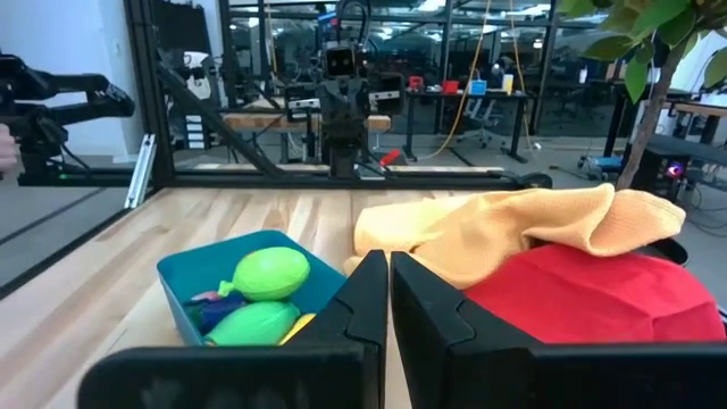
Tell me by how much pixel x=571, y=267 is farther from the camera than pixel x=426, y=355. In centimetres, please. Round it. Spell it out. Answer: twenty-two centimetres
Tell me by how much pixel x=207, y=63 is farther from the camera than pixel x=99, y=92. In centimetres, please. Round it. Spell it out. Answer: one hundred fifty centimetres
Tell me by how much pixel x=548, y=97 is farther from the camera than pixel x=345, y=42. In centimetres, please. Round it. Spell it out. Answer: four hundred fifteen centimetres
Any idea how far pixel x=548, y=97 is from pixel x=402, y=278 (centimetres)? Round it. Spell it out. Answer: five hundred thirty-nine centimetres
